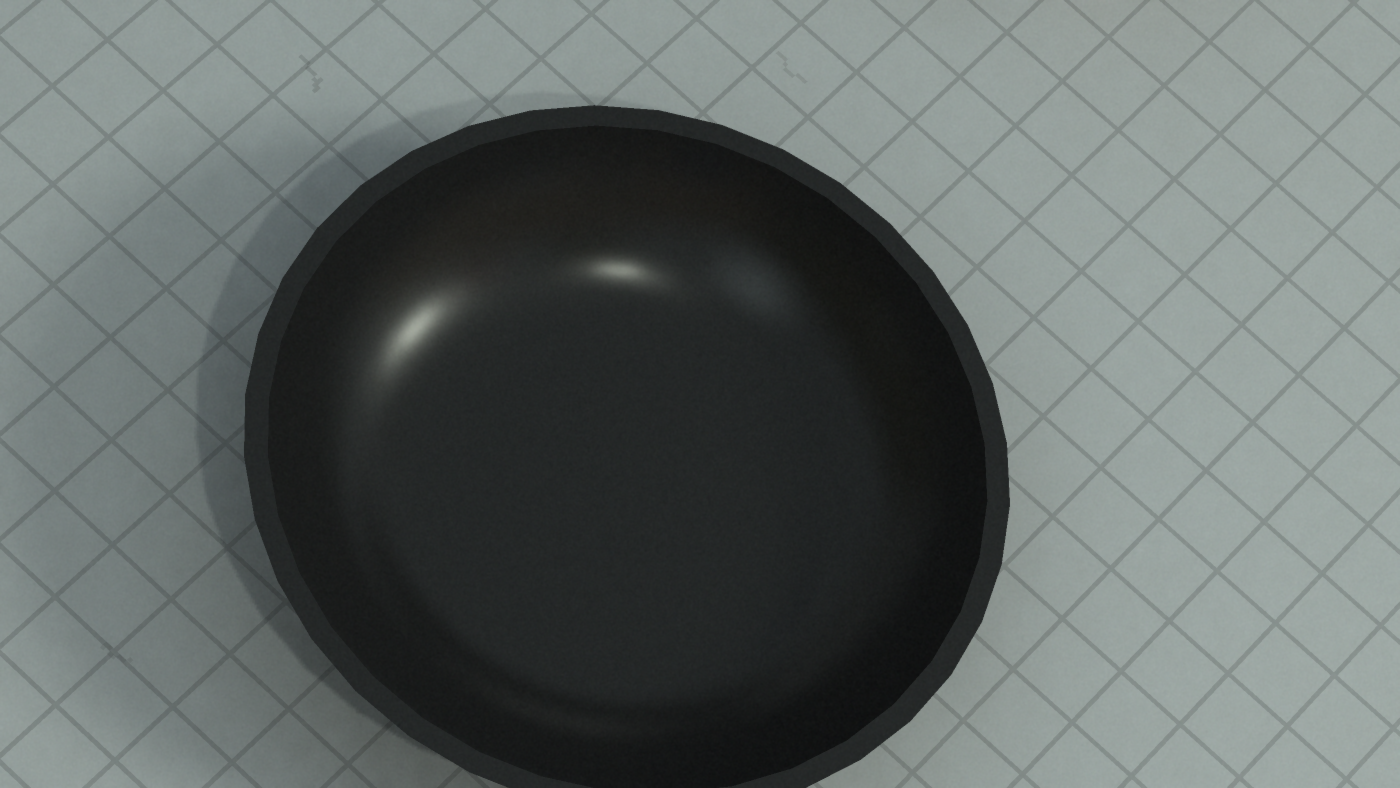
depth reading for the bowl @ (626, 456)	66.4 centimeters
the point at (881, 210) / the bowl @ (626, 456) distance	5.5 centimeters
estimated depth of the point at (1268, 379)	69.3 centimeters
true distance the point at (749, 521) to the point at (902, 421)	2.4 centimeters
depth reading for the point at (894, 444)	66.6 centimeters
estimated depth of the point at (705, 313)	67.4 centimeters
